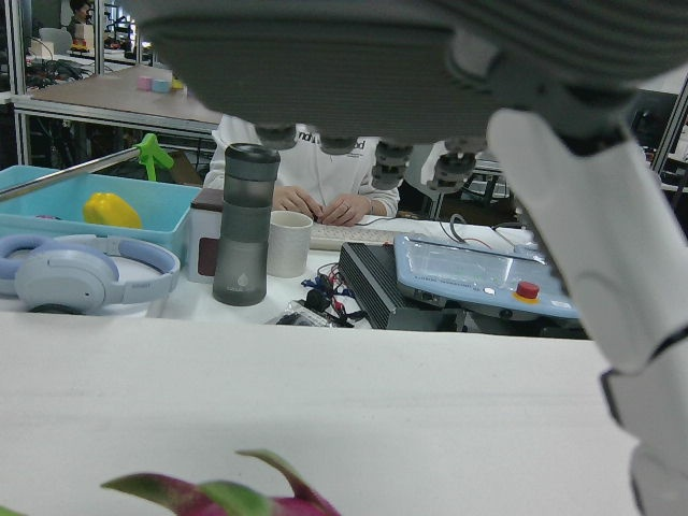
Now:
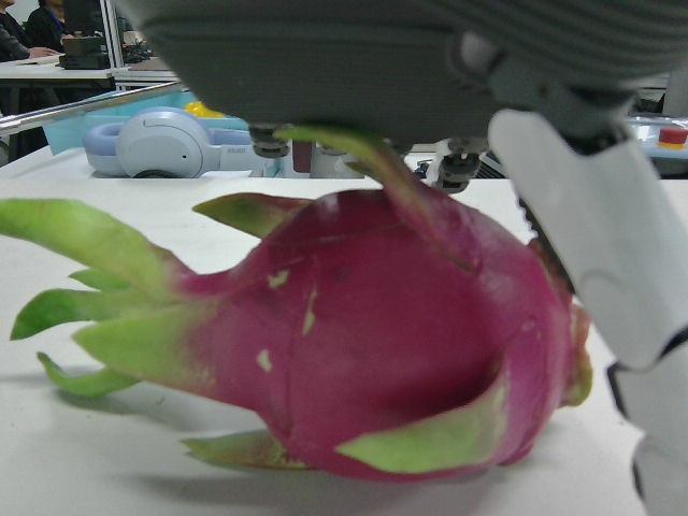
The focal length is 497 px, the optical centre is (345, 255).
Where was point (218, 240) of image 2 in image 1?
[114, 416]
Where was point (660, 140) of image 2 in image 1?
[517, 292]
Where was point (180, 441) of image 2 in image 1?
out of view
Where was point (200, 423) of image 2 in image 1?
out of view
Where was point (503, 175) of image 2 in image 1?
[389, 310]
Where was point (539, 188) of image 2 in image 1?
on the gripper
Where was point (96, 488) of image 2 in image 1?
out of view
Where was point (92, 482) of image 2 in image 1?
out of view
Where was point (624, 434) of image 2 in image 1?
out of view
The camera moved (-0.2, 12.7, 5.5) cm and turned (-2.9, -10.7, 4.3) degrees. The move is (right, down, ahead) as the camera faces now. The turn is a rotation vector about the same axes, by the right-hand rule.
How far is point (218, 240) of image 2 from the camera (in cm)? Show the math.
Match in image 1: (114, 416)
Lens distortion: small
Without the rotation = (114, 416) rotated by (2.9, 10.7, -4.3) degrees = (232, 392)
Disparity in y = 392 - 240 = 152 px
Pixels from centre = 392 - 255 = 137 px
Depth = (focal length × move down - pixels from centre × move ahead) / disparity = (497 × 12.7 - 137 × 5.5) / 152 = (6311.9 - 753.5) / 152 = 5558.4 / 152 = 36.6 cm
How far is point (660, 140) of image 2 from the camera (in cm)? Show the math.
Match in image 1: (517, 292)
Lens distortion: small
Without the rotation = (517, 292) rotated by (2.9, 10.7, -4.3) degrees = (631, 251)
Disparity in y = 251 - 140 = 111 px
Pixels from centre = 251 - 255 = -4 px
Depth = (focal length × move down - pixels from centre × move ahead) / disparity = (497 × 12.7 - (-4) × 5.5) / 111 = (6311.9 - (-22)) / 111 = 6333.9 / 111 = 57.1 cm
